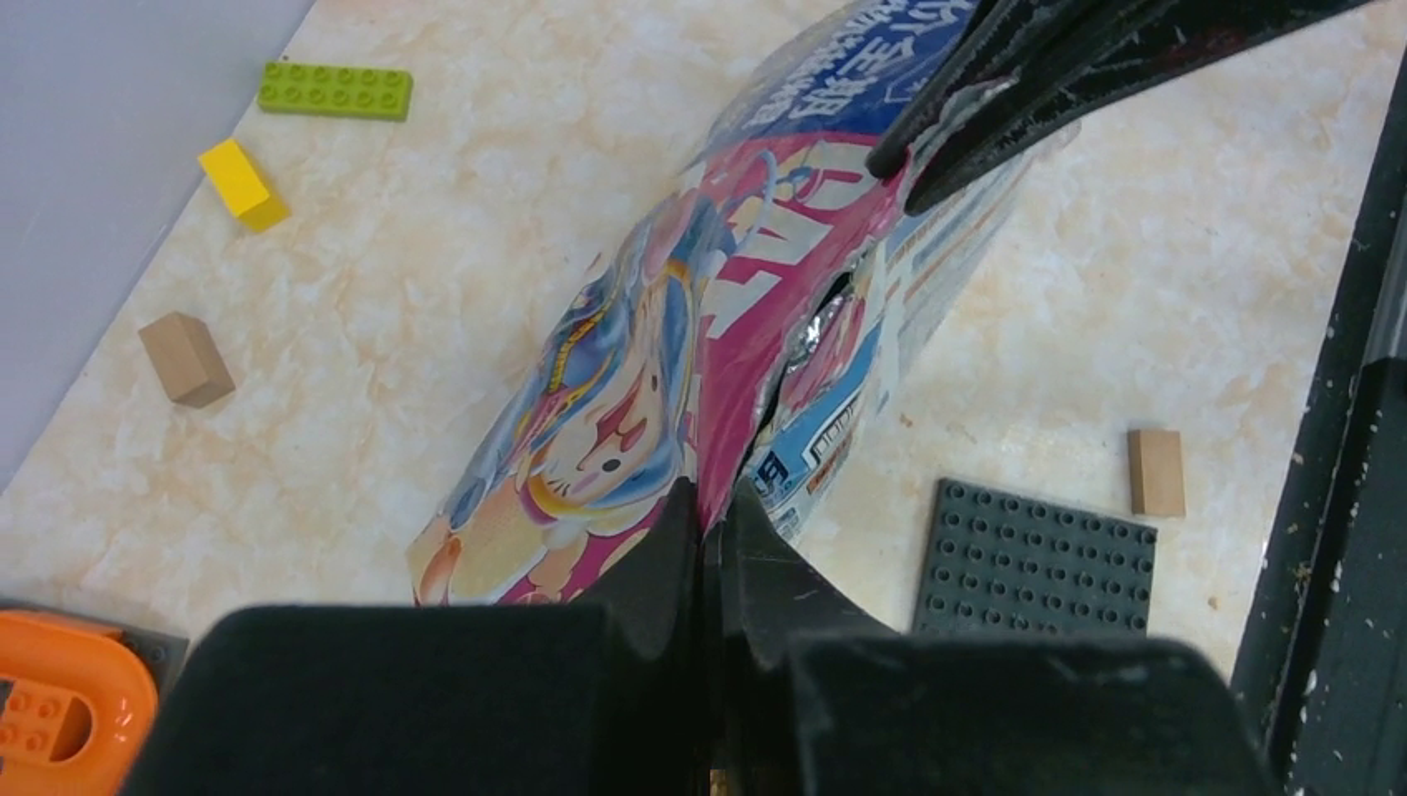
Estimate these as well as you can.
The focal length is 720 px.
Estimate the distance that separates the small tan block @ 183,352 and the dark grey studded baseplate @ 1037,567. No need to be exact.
51 cm

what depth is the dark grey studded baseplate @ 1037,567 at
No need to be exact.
41 cm

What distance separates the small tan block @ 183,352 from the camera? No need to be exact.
42 cm

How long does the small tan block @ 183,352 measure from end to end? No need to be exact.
6 cm

